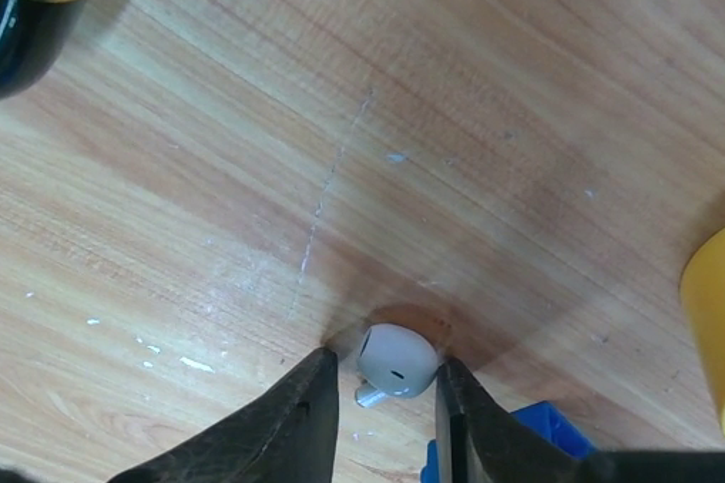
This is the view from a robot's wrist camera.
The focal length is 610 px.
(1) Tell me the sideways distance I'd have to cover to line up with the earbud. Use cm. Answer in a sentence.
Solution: The lateral shift required before the jaws line up with the earbud is 0.3cm to the right.
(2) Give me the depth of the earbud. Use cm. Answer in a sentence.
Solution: From the viewpoint of this photo, the earbud is 14.1cm away.
